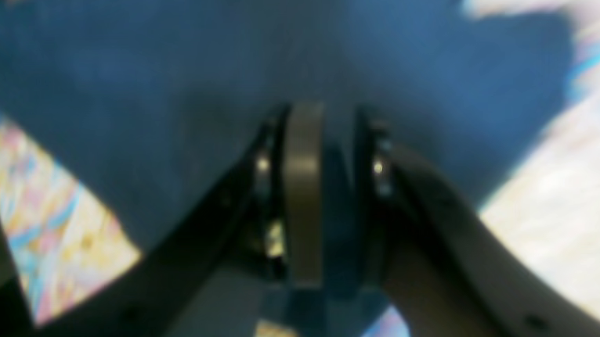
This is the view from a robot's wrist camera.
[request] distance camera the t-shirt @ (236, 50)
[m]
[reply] 0.210m
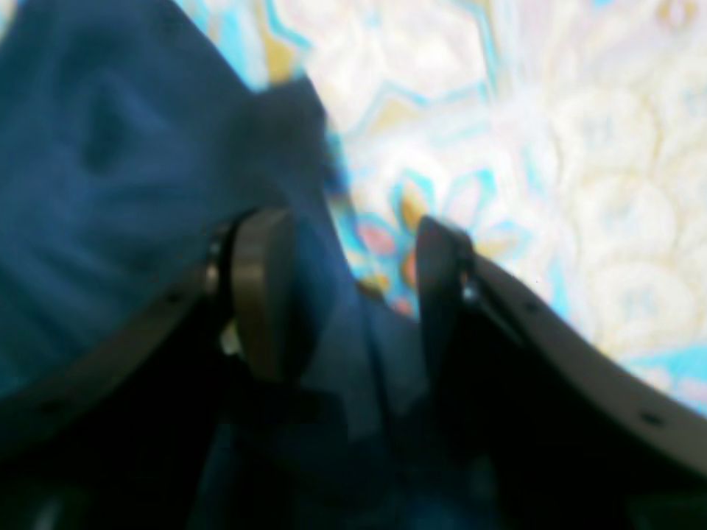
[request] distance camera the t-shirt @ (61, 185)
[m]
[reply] 0.131m
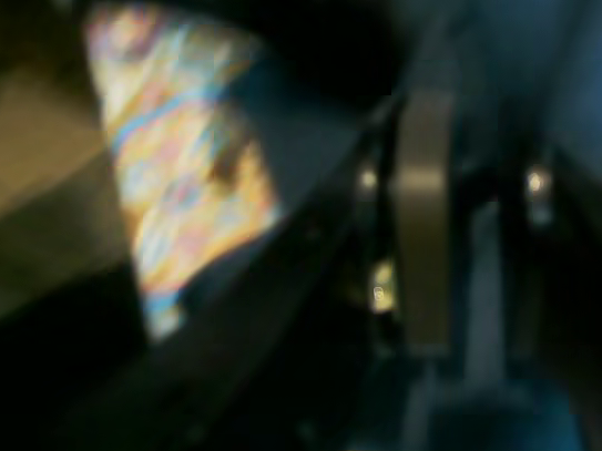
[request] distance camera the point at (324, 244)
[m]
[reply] 0.083m
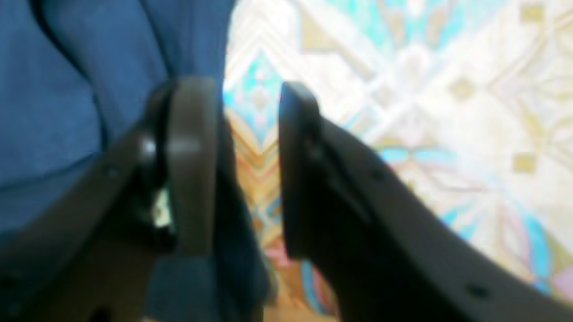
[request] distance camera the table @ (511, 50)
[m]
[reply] 0.158m
